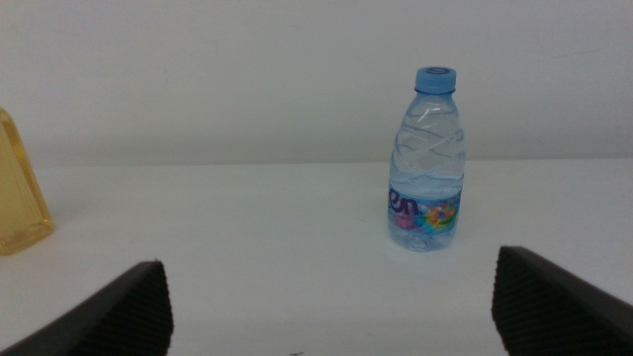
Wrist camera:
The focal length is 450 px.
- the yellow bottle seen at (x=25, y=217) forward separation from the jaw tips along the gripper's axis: 12 in.
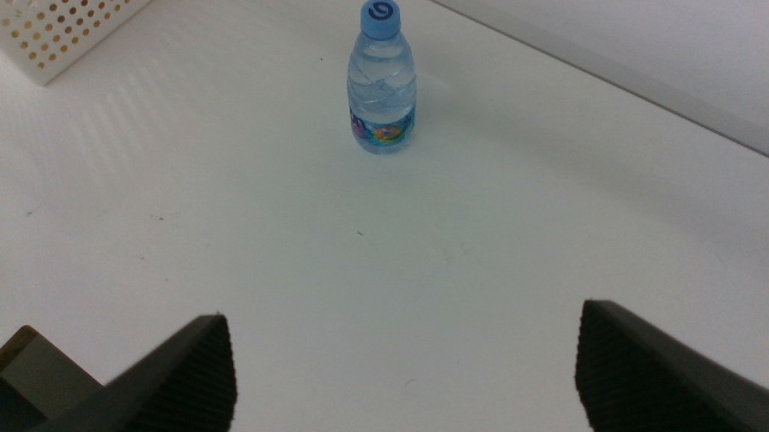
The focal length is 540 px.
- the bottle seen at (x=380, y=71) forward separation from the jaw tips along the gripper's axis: 15 in.
